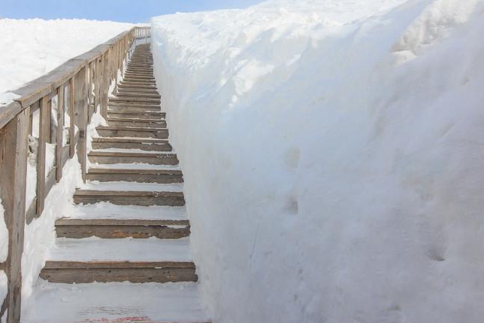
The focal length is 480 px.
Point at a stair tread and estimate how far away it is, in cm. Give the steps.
Pixel: (115, 303)
Opposite edges: (32, 306), (200, 303)
Size in the image = sqrt((200 - 32)^2 + (306 - 303)^2) = 168 px
Real size: about 76.4 cm
Depth = focal length * real size / size in the image = 480 * 76.4 / 168 = 218.3 cm
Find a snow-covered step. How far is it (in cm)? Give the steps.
Pixel: (118, 317)
Opposite edges: (29, 315), (207, 317)
Size in the image = sqrt((207 - 29)^2 + (317 - 315)^2) = 178 px
Real size: about 77.4 cm
Depth = focal length * real size / size in the image = 480 * 77.4 / 178 = 208.7 cm
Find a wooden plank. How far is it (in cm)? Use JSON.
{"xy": [14, 224], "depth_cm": 191.3}
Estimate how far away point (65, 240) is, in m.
2.543
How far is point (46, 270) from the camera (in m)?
2.291
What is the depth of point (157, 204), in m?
2.909
